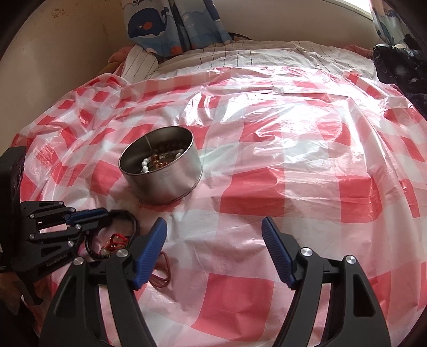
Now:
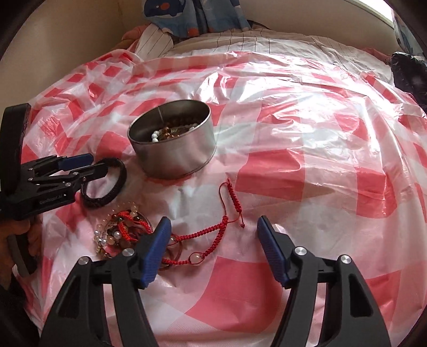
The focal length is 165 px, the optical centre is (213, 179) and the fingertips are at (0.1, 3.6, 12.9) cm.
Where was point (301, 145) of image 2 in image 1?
[282, 161]
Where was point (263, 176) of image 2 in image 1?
[246, 197]
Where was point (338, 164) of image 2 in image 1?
[319, 176]
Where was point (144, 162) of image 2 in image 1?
[137, 190]
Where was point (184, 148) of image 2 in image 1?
[172, 175]
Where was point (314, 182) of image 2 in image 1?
[295, 198]
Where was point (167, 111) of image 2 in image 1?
[155, 139]
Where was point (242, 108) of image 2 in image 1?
[225, 128]
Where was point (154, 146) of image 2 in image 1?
[145, 176]
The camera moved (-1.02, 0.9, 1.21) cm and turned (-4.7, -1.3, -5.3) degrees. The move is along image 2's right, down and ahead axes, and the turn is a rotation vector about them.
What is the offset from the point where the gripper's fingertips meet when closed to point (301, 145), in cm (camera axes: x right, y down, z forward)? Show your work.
Match in image 1: (282, 161)
Lens distortion: too large to triangulate
Depth by eye ≈ 14.7 cm
Right of the camera ≈ 8.8 cm
Down from the camera ≈ -3.4 cm
From the fingertips = (right, down, depth) - fingertips = (8.8, -3.4, 14.7) - (0.1, 3.6, 12.9) = (8.7, -7.0, 1.8) cm
If I closed now, would that point be between the fingertips? no
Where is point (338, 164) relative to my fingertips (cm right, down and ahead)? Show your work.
Match in image 1: (319, 176)
Lens distortion: too large to triangulate
Depth by eye ≈ 12.3 cm
Right of the camera ≈ 11.9 cm
Down from the camera ≈ -1.4 cm
From the fingertips = (right, down, depth) - fingertips = (11.9, -1.4, 12.3) - (0.1, 3.6, 12.9) = (11.8, -5.0, -0.6) cm
If I closed now, would that point be between the fingertips? no
